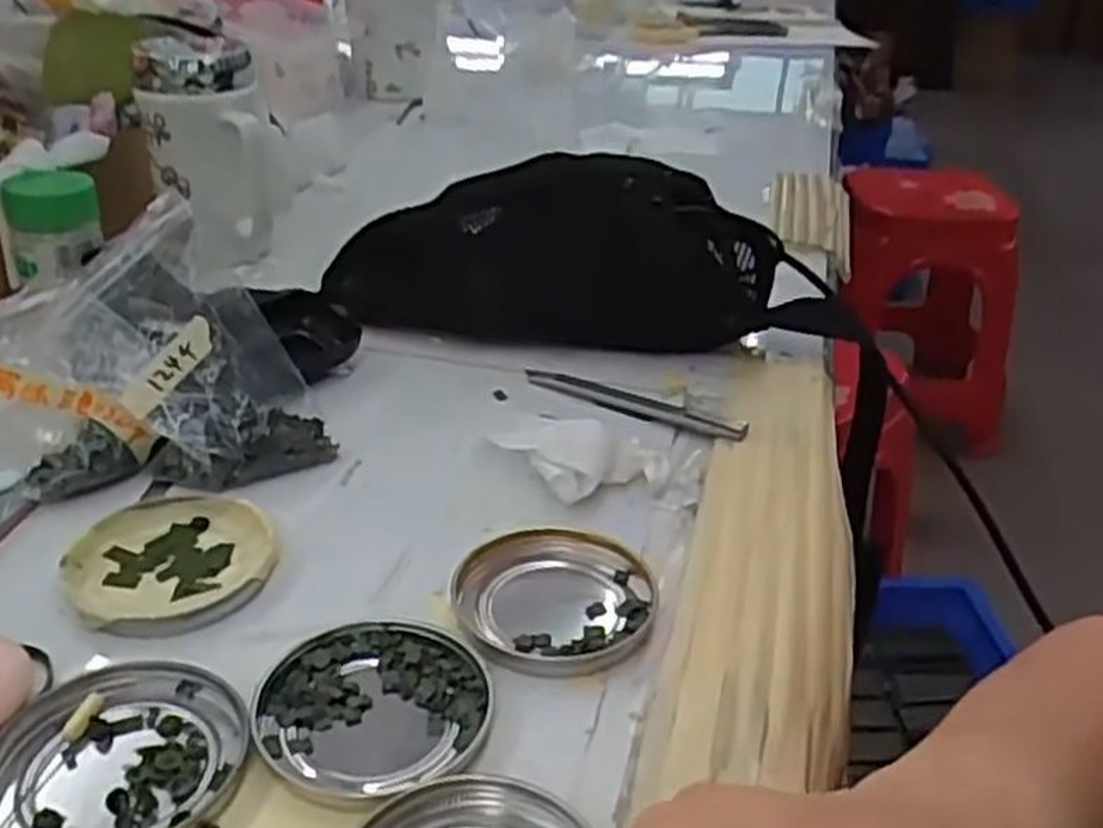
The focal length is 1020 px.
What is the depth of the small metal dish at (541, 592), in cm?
40.3
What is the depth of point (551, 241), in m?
0.60
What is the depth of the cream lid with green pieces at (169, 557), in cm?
41.0
